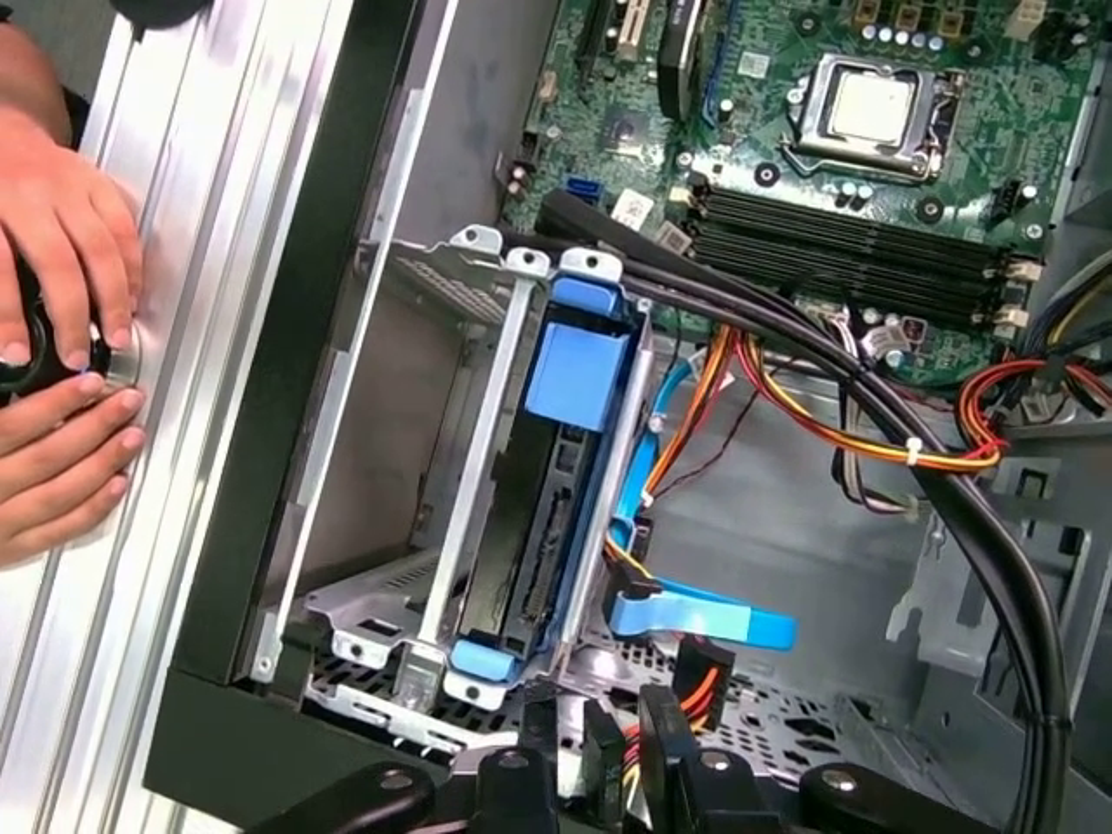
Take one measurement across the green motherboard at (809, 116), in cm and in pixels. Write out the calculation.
True span ≈ 24.8 cm
Endpoints: (534, 103), (1075, 130)
Span in the image = sqrt((1075 - 534)^2 + (130 - 103)^2) = 542 px
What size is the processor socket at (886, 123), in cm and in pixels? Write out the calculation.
True span ≈ 7.2 cm
Endpoints: (789, 110), (949, 133)
Span in the image = sqrt((949 - 789)^2 + (133 - 110)^2) = 162 px
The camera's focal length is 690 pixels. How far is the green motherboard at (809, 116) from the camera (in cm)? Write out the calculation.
Depth = focal length * true span / span in the image = 690 * 24.8 / 542 = 31.6 cm
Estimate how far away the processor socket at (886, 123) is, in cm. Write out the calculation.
Depth = focal length * true span / span in the image = 690 * 7.2 / 162 = 30.7 cm
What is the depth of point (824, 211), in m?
0.313
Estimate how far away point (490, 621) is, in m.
0.193
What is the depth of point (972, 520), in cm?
22.1
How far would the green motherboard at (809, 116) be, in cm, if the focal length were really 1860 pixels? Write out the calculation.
Depth = focal length * true span / span in the image = 1860 * 24.8 / 542 = 85.1 cm
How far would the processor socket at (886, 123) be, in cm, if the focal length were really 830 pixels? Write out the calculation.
Depth = focal length * true span / span in the image = 830 * 7.2 / 162 = 36.9 cm
